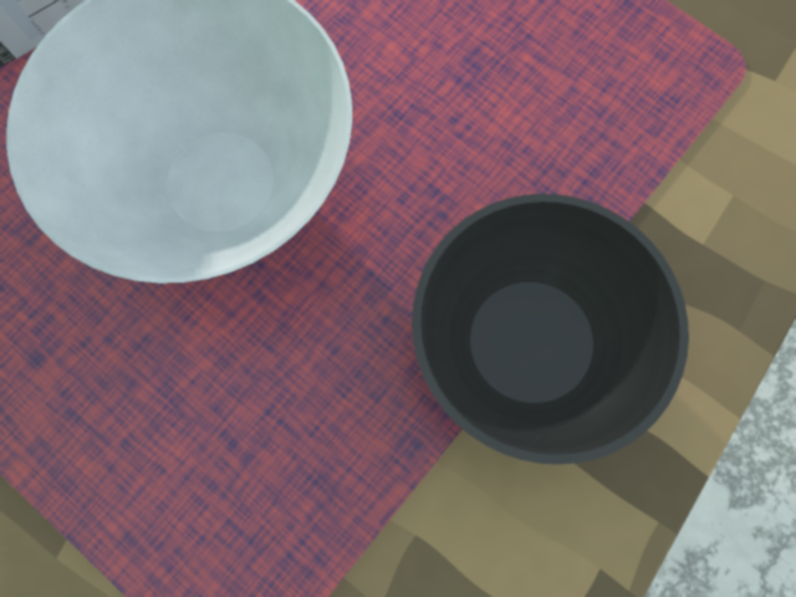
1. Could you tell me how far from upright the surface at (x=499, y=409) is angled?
42°
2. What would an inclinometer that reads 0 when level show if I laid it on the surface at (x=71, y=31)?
71°
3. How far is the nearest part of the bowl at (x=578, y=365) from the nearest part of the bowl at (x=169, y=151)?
5 centimeters
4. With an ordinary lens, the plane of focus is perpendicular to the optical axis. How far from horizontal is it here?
14°
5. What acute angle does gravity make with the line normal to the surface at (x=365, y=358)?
0°
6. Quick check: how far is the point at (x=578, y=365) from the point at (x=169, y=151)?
23 centimeters
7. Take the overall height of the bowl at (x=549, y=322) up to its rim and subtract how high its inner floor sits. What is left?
4 centimeters
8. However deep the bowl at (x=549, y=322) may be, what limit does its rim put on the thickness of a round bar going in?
11 centimeters
